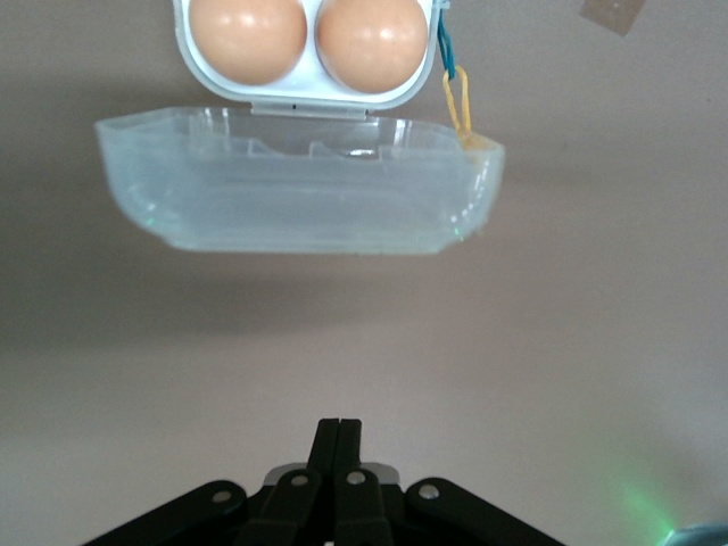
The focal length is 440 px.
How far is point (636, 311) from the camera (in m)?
0.318
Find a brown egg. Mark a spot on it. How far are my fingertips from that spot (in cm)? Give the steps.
Where the fingertips would meet: at (339, 444), depth ~ 16.4 cm
Brown egg: at (370, 40), depth ~ 15.7 cm
Ahead = object depth - fingertip depth = 15.7 - 16.4 = -0.7 cm
Right of the fingertips ~ 1.1 cm
Down from the fingertips ~ -14.8 cm
Distance = sqrt(ahead**2 + right**2 + down**2) = sqrt((-0.7)**2 + 1.1**2 + (-14.8)**2) = 14.9 cm
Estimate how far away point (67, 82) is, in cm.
20.1
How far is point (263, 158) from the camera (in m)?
0.104
